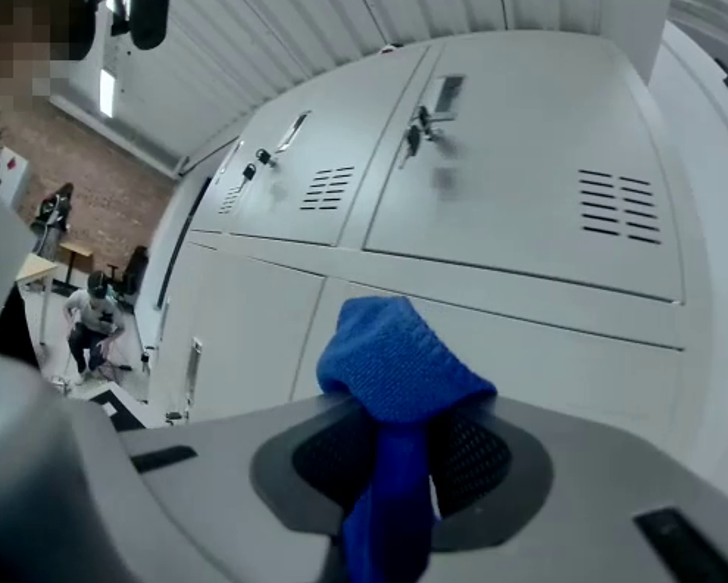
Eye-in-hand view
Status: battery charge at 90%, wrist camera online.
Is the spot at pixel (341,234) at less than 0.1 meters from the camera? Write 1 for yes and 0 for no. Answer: 0
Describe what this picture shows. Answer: A gripper holds a piece of blue fabric in front of a bank of pale metal lockers, with a person sitting in the room behind.
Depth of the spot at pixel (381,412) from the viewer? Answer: 0.079 meters
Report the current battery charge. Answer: The battery charge is at 90%.
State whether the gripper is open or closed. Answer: Closed on something
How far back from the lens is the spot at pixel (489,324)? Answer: 0.133 meters
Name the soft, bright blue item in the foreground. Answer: A piece of blue fabric
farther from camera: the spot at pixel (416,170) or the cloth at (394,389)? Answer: The spot at pixel (416,170)
